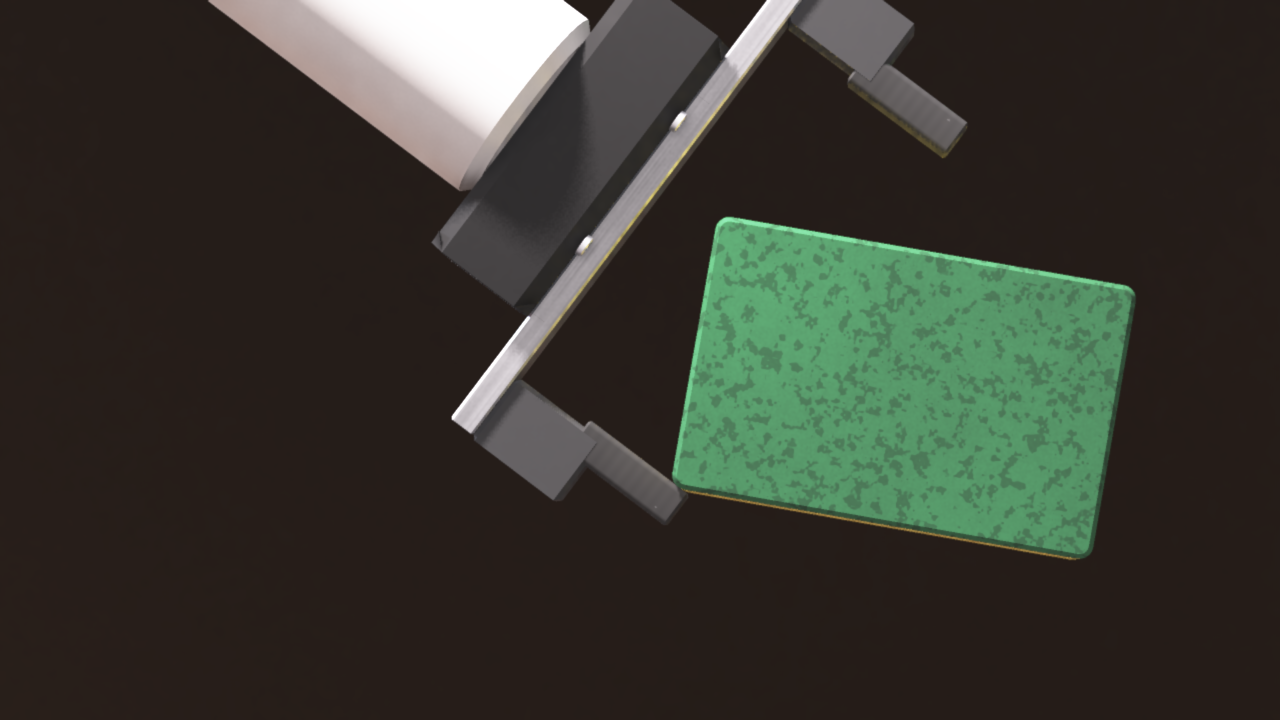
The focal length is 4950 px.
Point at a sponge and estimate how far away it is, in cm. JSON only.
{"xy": [904, 388], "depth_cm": 107.0}
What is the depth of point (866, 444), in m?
1.070
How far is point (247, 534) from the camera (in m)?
1.456
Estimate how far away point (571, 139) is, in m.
1.080
